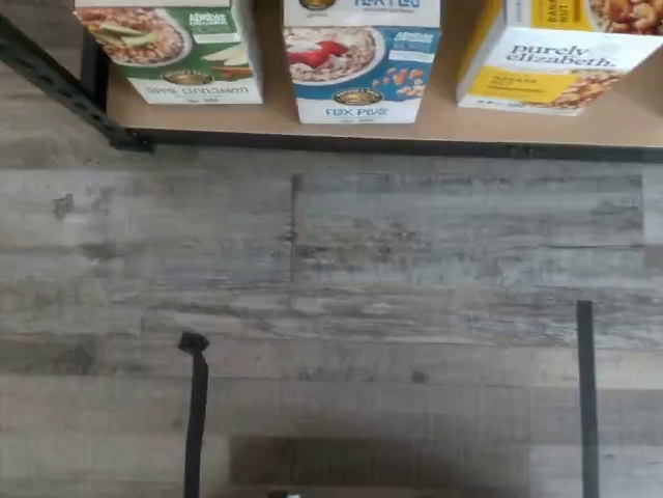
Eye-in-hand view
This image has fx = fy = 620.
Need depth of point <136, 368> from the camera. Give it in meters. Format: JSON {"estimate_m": 0.751}
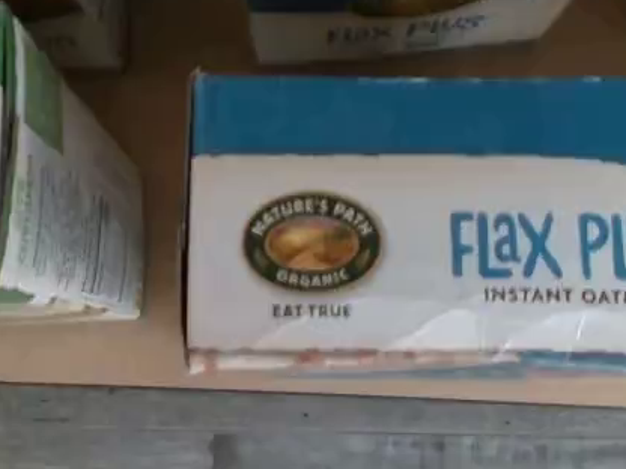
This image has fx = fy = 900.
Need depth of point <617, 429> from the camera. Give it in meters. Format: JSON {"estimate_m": 0.471}
